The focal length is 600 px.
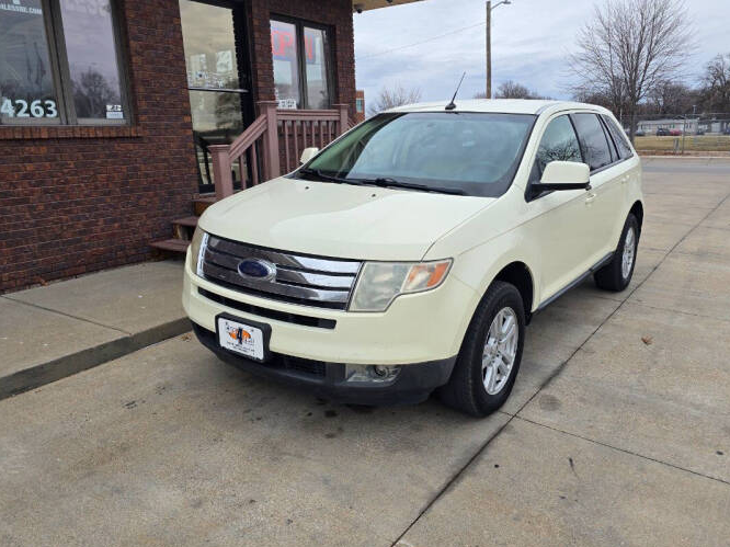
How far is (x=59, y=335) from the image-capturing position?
447 centimetres

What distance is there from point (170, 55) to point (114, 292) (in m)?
2.94

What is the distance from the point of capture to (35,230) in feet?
19.3

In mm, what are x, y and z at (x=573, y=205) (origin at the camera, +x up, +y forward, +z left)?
(488, 4243, -1500)

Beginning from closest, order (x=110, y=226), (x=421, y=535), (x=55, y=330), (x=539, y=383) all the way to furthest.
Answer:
(x=421, y=535) < (x=539, y=383) < (x=55, y=330) < (x=110, y=226)

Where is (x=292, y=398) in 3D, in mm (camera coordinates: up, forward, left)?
(-763, 3680, 444)

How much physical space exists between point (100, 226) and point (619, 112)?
1321 inches

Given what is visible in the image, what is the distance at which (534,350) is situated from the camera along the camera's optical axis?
4.38m

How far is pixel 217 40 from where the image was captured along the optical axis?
7.87 meters

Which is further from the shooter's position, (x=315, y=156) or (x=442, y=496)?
(x=315, y=156)

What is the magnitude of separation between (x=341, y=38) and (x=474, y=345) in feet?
25.1

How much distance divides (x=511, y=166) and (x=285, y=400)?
200 centimetres

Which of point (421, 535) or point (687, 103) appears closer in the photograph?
point (421, 535)

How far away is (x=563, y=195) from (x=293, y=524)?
2775 millimetres

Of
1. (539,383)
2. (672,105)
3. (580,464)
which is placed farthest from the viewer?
(672,105)

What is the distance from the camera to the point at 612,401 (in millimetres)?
3574

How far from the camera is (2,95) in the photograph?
567 cm

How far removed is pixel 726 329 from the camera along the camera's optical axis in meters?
4.72

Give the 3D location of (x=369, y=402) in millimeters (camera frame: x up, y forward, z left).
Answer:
(-638, 2958, -25)

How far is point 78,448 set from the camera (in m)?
3.21

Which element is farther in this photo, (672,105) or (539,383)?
(672,105)

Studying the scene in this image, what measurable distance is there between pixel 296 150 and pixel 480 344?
194 inches

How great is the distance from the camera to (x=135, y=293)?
5.57 metres
